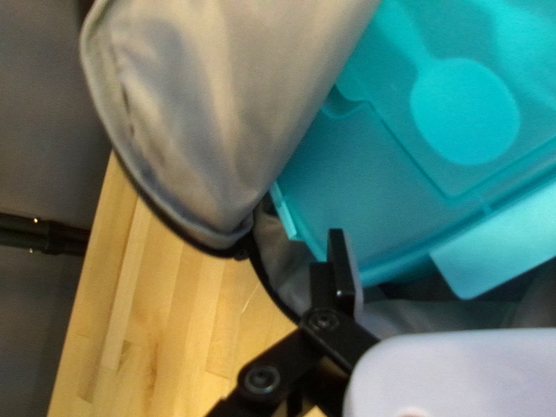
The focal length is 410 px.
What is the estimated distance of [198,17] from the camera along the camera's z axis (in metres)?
0.161

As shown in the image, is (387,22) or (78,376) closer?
(387,22)

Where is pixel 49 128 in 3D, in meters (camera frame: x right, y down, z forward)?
(-0.322, -0.112, 0.597)

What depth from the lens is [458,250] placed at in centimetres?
15.2

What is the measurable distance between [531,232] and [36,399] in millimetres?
664

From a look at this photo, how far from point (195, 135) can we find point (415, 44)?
0.355 feet

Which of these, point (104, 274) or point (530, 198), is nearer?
point (530, 198)

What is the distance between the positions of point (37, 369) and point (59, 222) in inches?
8.16

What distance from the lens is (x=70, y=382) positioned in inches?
17.30

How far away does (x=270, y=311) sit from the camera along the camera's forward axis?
1.039ft

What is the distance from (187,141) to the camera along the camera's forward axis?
17.5cm

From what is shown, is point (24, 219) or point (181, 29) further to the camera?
point (24, 219)

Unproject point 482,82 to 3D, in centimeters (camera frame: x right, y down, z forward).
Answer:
(8.4, -5.2, 16.4)

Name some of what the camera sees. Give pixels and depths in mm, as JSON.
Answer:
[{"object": "lunch box", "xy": [393, 201], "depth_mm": 173}]

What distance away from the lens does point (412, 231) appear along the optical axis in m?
0.165

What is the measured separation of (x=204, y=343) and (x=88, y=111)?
0.450m

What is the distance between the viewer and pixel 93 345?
432mm

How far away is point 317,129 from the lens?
203 mm
